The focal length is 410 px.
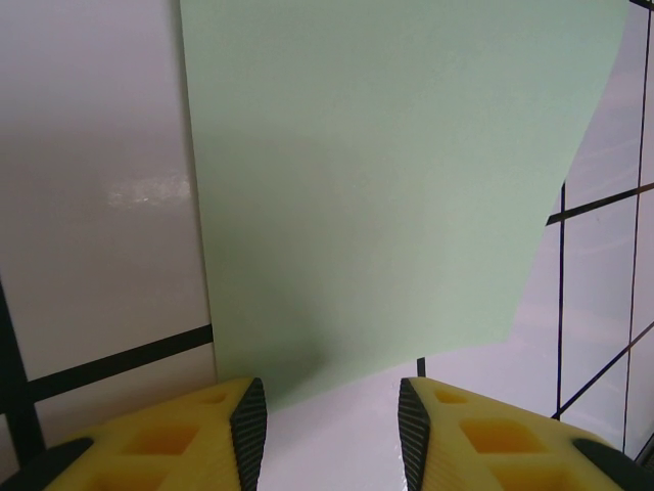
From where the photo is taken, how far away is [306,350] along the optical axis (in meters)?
0.102

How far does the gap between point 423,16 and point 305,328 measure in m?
0.094

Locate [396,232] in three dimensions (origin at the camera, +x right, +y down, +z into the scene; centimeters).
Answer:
(2.1, -0.4, 11.8)

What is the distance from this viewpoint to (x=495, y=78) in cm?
13.9

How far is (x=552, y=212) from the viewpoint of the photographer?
0.175m

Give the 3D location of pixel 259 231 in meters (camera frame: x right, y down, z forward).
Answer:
(-0.015, -0.004, 0.091)

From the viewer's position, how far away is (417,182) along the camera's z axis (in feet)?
0.397

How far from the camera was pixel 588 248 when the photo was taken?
0.664 ft

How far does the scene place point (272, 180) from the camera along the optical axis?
0.092 metres

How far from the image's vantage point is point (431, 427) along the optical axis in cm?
6.7

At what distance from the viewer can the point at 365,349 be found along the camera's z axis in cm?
11.5

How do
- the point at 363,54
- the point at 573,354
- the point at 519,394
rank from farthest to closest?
the point at 573,354 > the point at 519,394 > the point at 363,54

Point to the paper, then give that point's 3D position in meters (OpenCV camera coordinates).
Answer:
[388,184], at (0.018, -0.018, 0.114)

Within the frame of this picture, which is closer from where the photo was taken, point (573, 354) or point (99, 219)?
point (99, 219)

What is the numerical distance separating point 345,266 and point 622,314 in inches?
8.90

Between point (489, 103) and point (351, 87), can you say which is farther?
point (489, 103)

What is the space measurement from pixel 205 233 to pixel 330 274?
0.035 meters

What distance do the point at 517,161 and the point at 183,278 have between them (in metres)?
0.131
